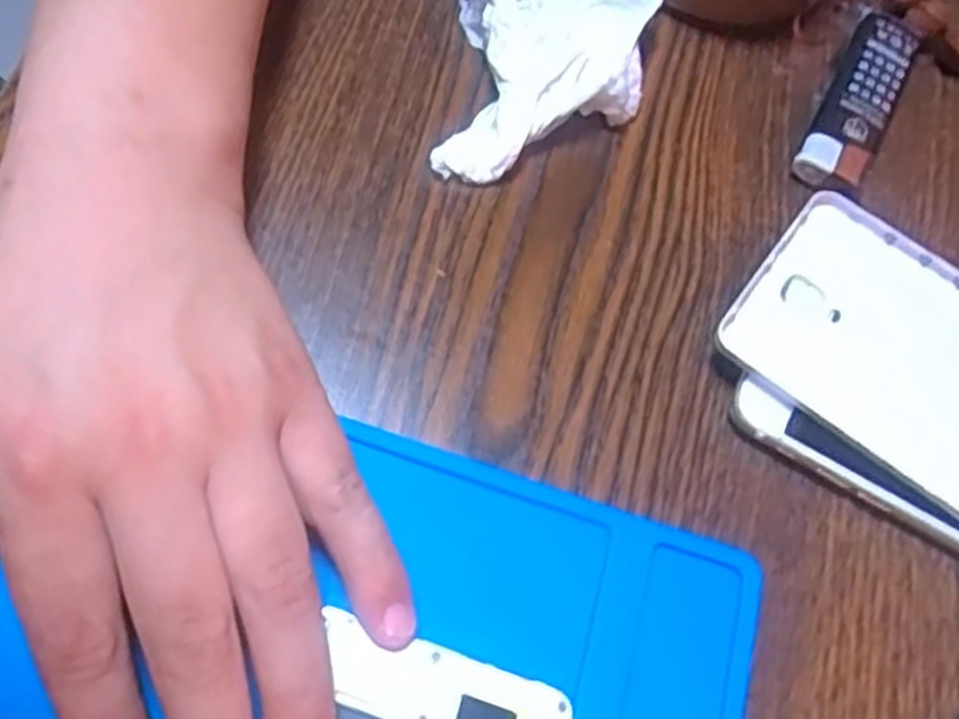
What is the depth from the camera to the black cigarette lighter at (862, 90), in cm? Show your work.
Opposite edges: (895, 16), (817, 189)
True size across the view ≈ 6.6 cm
Size in the image = sqrt((895 - 817)^2 + (189 - 16)^2) = 190 px
Focal length ≈ 960 px
Depth = focal length * true size / size in the image = 960 * 6.6 / 190 = 33.3 cm
